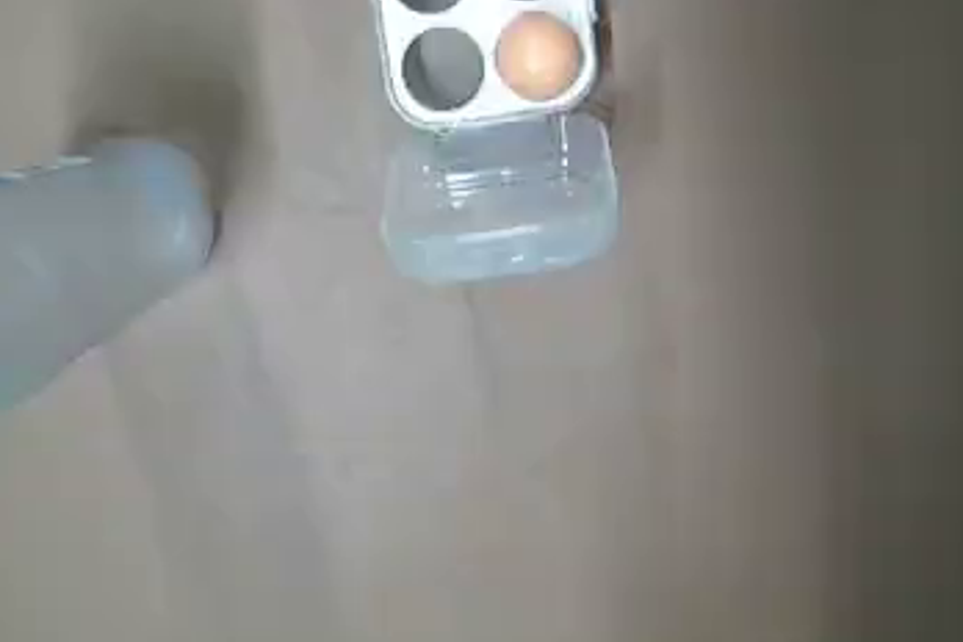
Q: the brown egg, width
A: About 39 mm.
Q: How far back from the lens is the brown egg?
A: Roughly 491 mm from the viewpoint.
